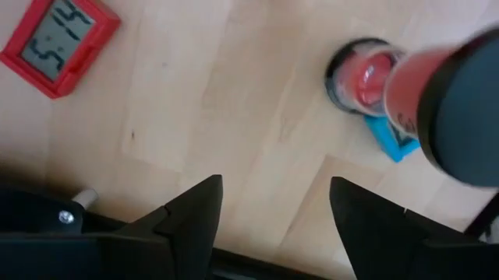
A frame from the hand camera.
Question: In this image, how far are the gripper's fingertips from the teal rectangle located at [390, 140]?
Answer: 10 centimeters

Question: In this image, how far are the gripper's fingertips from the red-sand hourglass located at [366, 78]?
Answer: 7 centimeters

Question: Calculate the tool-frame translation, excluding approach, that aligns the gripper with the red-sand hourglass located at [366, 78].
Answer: 5 centimeters to the right, 4 centimeters up

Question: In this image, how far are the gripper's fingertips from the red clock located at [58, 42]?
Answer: 14 centimeters

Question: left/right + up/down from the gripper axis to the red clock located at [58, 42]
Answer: 12 centimeters to the left, 6 centimeters up

